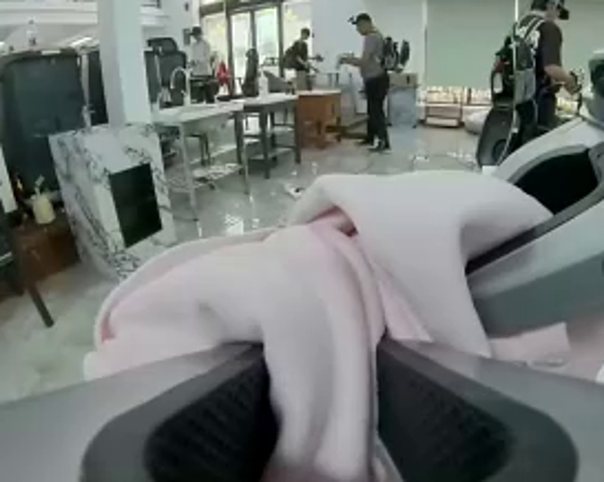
1. Which one is deeper in the image, the surface at <144, 259> or the surface at <308, 180>?
The surface at <308, 180>
2. dist the surface at <339, 155> to the surface at <144, 259>? A rough figure will do.
9 feet
3. Seen from the camera, which is farther off, the surface at <45, 253> or the surface at <339, 155>?
The surface at <339, 155>
4. Distance between the surface at <308, 180> and the surface at <74, 113> please
A rough figure will do.
7 feet
